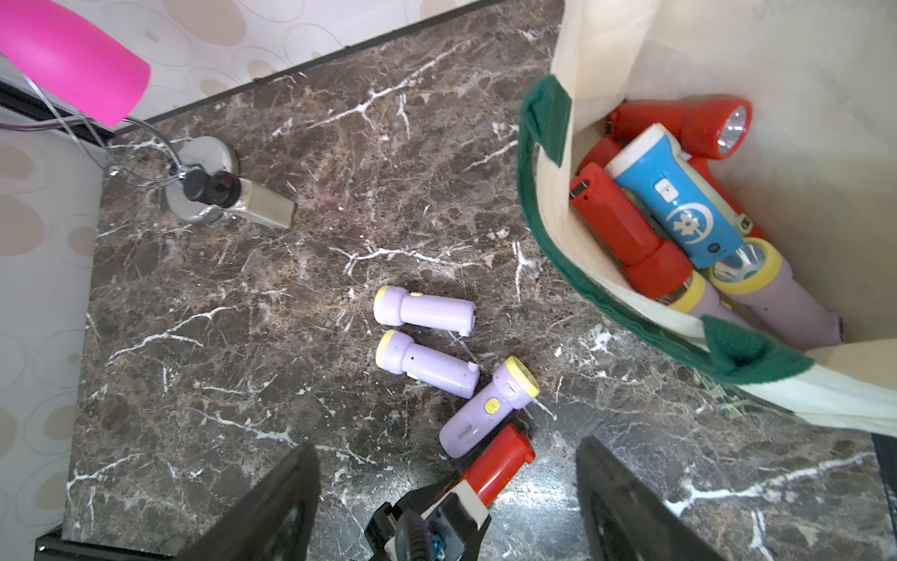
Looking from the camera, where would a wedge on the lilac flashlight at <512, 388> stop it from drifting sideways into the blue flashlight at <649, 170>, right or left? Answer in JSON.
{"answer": "right"}

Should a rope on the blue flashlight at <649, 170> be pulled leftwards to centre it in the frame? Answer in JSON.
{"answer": "yes"}

